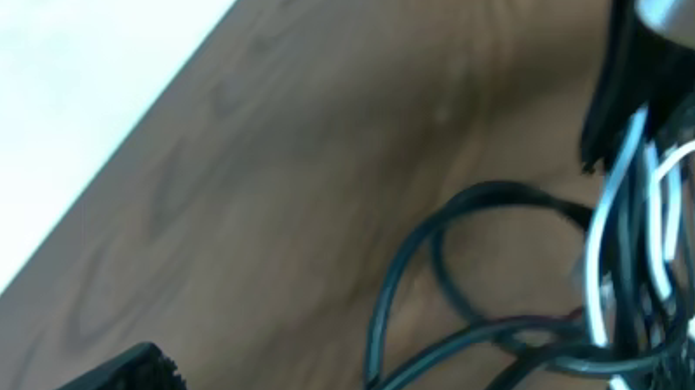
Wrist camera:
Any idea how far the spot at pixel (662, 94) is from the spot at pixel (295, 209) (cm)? 34.0 centimeters.
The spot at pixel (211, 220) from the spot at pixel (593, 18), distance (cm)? 38.3 centimeters.
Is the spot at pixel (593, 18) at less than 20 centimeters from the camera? No.
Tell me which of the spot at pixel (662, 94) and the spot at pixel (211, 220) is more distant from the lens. The spot at pixel (211, 220).
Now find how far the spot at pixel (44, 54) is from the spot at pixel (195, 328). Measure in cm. 26.9 centimeters.
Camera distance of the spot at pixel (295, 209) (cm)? 46.0 centimeters.
